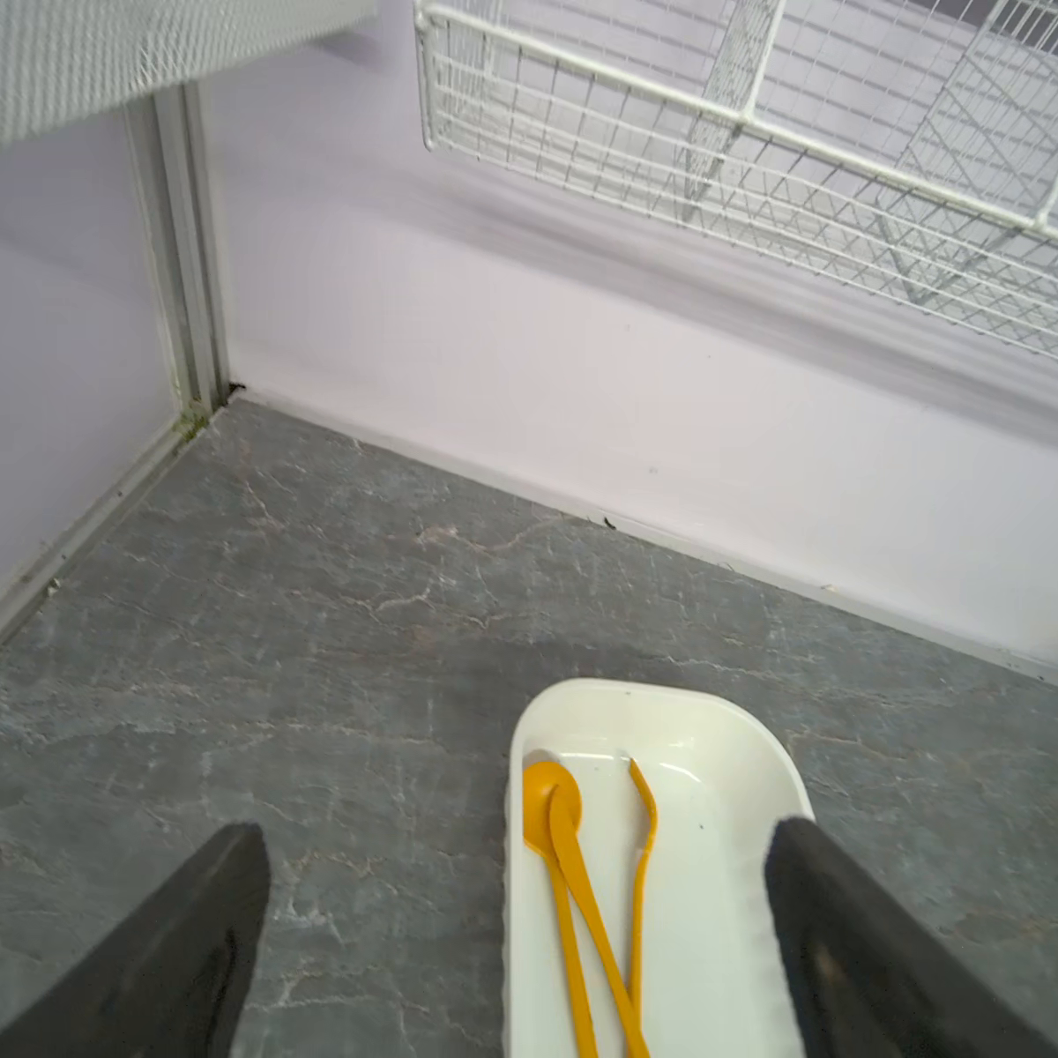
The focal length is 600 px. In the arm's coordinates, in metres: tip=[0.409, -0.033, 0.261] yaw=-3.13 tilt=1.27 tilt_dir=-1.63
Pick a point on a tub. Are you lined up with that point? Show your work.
Tub: pixel (655, 702)
Spot straight below the gripper: below the picture
Offset right in the picture ≈ 0.137 m
Offset up in the picture ≈ 0.145 m
Picture right, in the arm's axes = (cos(yaw), sin(yaw)) = (cos(-3.13), sin(-3.13)) = (-1.000, -0.012)
Picture up, in the arm's axes = (-sin(yaw), cos(yaw)) = (0.012, -1.000)
Move = offset right * picture right + offset up * picture up = 0.137 * (-1.000, -0.012) + 0.145 * (0.012, -1.000) = (-0.135, -0.147) m
Goal = tip + move = (0.409, -0.033) + (-0.135, -0.147) = (0.274, -0.180) m
Distance to move = sqrt((-0.135)^2 + (-0.147)^2) = 0.200 m
Lined up (within 0.02 m)? 0.200 >= 0.02, so no
